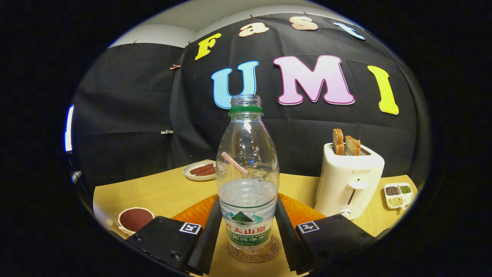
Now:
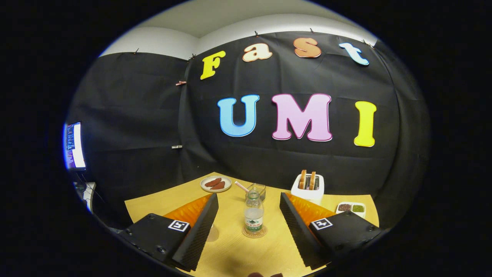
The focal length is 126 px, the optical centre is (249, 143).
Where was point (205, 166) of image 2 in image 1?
[199, 155]
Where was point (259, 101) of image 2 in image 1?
[258, 67]
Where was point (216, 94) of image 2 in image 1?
[210, 69]
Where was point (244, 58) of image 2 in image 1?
[240, 34]
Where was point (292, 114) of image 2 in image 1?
[300, 75]
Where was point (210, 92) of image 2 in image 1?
[204, 69]
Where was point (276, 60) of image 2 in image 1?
[274, 33]
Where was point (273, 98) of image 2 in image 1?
[275, 61]
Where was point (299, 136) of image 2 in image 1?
[313, 98]
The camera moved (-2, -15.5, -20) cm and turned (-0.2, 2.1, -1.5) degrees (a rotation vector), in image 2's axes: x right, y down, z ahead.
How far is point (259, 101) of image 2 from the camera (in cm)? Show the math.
In image 1: (258, 67)
Lens distortion: too large to triangulate
Estimated depth ≈ 72.9 cm
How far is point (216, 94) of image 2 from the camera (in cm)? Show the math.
In image 1: (210, 69)
Lens distortion: too large to triangulate
Estimated depth ≈ 87.8 cm
